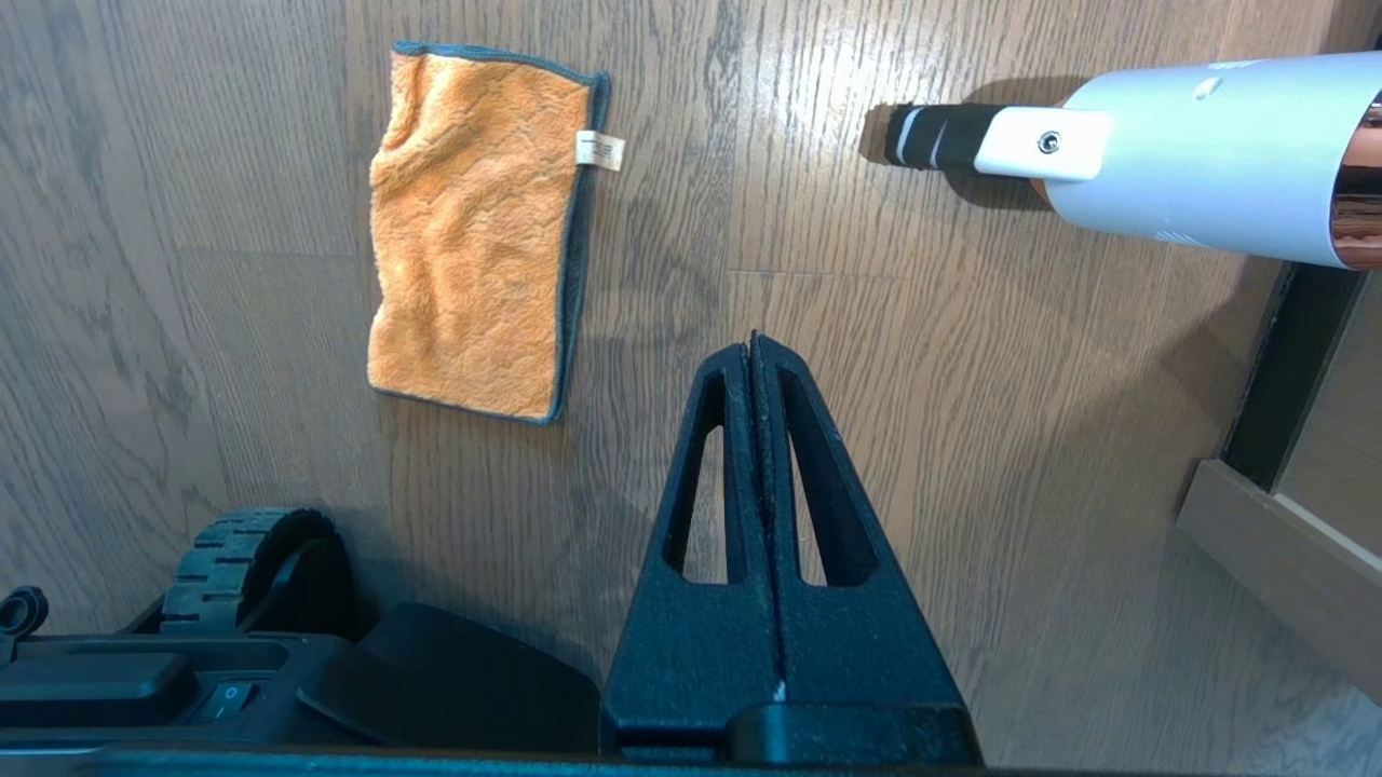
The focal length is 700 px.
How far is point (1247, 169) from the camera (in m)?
0.266
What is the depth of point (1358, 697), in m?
0.619
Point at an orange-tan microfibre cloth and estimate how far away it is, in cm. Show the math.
Location: (477, 179)
Endpoints: (453, 404), (499, 51)
Apparent size = √((499 - 453)² + (404 - 51)²) = 356 px
Real size ≈ 23.5 cm
Distance from the camera = focal length × real size / apparent size = 700 × 23.5 / 356 = 46.2 cm
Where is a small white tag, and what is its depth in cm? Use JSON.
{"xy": [597, 147], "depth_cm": 43.5}
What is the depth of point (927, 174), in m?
0.447
